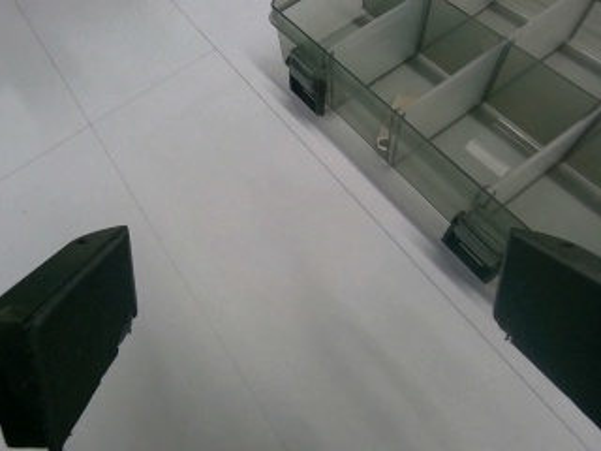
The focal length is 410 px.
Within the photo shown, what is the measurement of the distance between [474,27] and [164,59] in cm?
18.3

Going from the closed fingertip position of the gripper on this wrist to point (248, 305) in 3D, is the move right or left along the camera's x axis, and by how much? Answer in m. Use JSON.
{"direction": "left", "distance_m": 0.026}

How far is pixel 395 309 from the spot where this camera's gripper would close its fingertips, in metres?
0.09

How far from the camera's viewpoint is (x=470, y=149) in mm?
210

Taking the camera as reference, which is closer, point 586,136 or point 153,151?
point 586,136

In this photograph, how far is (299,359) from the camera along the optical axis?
0.581 feet

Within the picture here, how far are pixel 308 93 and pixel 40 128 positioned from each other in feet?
0.56

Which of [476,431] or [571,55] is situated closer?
[476,431]

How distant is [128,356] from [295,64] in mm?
163

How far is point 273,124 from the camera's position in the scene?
9.04 inches

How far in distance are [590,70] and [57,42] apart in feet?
1.09

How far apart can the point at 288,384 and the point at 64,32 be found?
0.930 ft

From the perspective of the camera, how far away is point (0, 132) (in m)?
0.25

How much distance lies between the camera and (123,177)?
8.87 inches

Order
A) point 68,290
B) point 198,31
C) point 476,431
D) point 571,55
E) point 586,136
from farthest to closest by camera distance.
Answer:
1. point 198,31
2. point 571,55
3. point 586,136
4. point 476,431
5. point 68,290

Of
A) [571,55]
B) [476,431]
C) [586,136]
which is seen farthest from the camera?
[571,55]

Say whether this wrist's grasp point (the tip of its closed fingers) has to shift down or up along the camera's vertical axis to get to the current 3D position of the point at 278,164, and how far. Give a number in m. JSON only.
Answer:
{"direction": "up", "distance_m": 0.039}

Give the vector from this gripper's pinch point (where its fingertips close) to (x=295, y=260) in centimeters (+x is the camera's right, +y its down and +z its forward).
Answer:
(-0.5, 1.0, 8.3)

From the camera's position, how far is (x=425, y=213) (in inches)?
7.84

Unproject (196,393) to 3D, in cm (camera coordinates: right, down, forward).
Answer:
(-4.5, 7.3, 17.5)

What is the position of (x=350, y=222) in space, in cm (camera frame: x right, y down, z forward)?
(2.4, -0.1, 20.1)

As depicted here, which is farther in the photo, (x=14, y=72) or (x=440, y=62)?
(x=14, y=72)

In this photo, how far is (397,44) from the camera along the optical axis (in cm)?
21.9

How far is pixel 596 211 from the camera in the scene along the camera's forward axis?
7.52 inches

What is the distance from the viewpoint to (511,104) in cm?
20.6

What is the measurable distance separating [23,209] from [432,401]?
232 mm

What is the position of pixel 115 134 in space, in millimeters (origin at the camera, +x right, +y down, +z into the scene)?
(-111, -55, 238)
